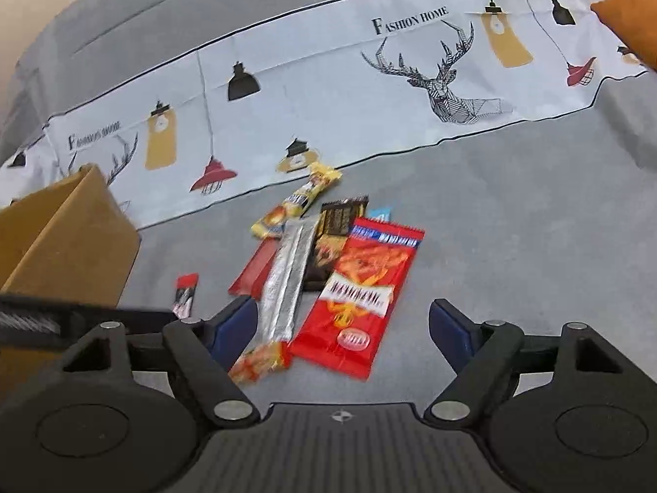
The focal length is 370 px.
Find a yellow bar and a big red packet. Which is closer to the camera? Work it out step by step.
Yellow bar: pixel (299, 198), depth ≈ 39.9 cm
Big red packet: pixel (360, 295), depth ≈ 27.9 cm
Compare the depths: 27.9 < 39.9
Closer: big red packet
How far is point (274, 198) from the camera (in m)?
0.448
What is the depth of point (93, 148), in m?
0.580
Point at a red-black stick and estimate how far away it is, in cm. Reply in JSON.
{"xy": [184, 295], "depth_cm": 34.8}
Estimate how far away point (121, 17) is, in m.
0.541
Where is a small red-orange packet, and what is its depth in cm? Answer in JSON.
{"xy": [260, 361], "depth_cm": 25.7}
